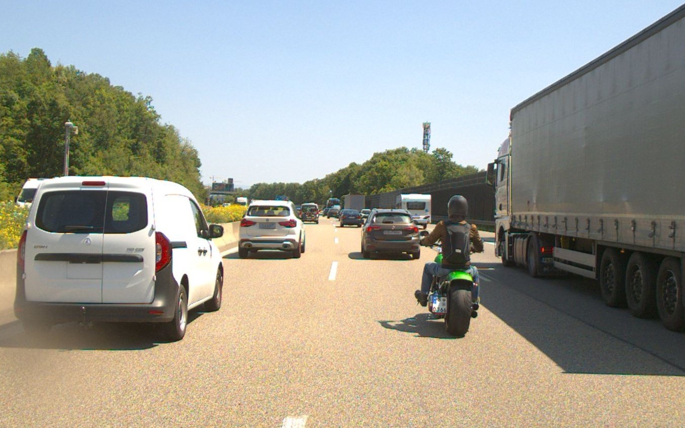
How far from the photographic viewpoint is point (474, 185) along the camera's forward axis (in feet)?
258

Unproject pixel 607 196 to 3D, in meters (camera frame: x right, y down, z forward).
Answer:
(4.34, -0.28, 13.61)

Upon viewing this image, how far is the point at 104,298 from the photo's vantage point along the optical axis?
310 inches

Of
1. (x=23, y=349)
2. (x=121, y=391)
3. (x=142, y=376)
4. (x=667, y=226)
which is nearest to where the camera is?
(x=121, y=391)

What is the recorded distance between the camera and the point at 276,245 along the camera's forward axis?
76.3 feet

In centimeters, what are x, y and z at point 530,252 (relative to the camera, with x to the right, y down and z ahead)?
(447, 88, 1973)

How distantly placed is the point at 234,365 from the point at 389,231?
1630 centimetres

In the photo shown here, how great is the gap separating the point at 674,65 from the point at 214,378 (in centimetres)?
724

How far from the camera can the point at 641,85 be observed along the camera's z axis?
1248 centimetres

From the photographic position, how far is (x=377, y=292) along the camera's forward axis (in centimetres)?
1513

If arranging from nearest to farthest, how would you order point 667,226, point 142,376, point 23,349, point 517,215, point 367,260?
1. point 142,376
2. point 23,349
3. point 667,226
4. point 517,215
5. point 367,260

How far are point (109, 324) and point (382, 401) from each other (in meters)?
2.87

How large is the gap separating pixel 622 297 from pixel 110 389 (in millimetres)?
8818

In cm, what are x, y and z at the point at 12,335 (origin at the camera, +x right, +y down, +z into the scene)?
(-350, 122, 860)

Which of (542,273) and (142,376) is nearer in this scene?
(142,376)

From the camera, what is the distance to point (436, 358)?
8.65m

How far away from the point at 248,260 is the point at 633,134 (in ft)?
43.4

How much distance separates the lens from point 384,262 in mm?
23500

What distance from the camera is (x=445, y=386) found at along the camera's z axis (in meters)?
7.17

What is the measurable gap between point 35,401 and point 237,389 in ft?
5.45

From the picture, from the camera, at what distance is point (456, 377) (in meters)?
7.61

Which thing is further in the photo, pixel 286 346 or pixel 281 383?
pixel 286 346

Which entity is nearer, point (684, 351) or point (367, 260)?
point (684, 351)
